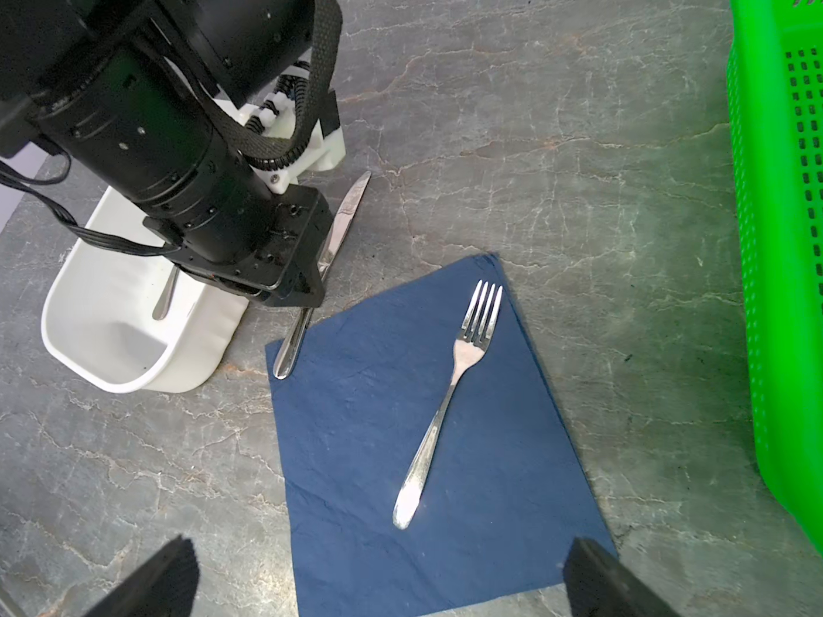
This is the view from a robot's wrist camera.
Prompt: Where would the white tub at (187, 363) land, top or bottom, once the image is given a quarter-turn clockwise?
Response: Top

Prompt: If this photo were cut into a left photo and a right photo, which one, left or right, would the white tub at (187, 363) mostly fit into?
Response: Left

